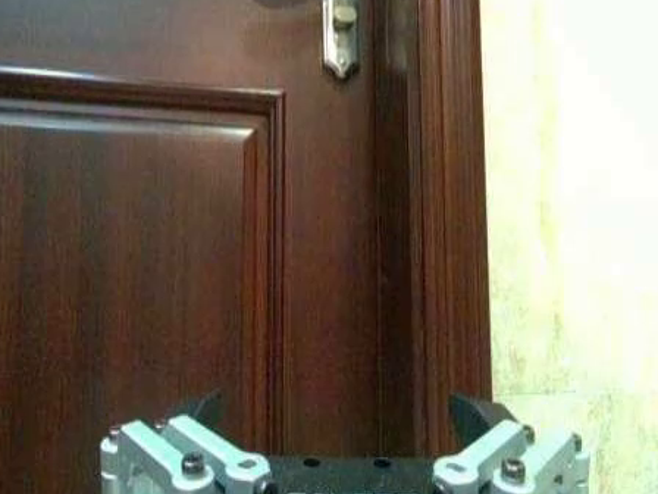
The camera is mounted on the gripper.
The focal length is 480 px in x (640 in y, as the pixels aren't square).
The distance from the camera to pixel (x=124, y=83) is 51.2 cm.
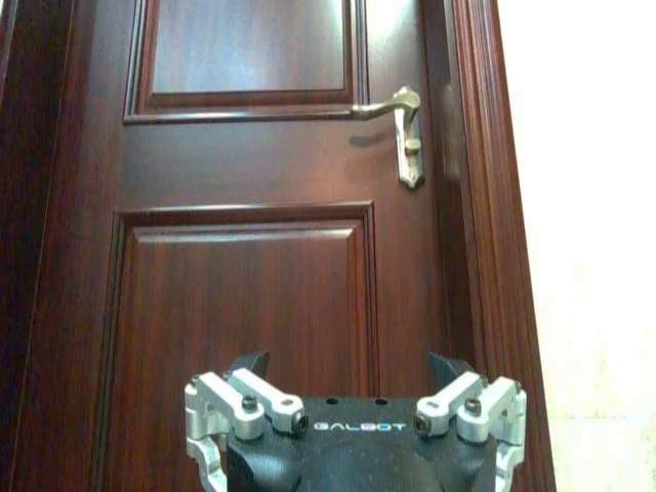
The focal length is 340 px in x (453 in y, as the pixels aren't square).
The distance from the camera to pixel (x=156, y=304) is 53.3 cm.
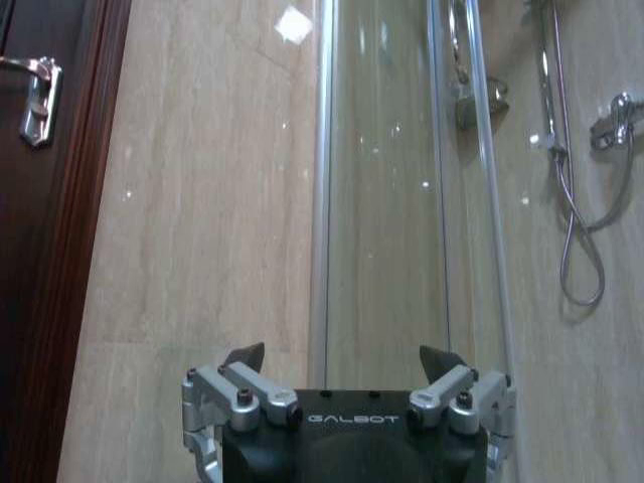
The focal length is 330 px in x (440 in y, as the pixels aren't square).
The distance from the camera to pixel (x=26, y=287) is 59.0 cm.
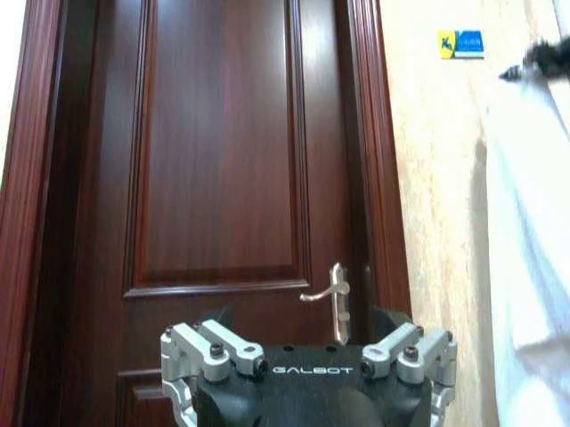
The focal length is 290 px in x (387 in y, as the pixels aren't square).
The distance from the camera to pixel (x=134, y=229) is 69.4 cm.
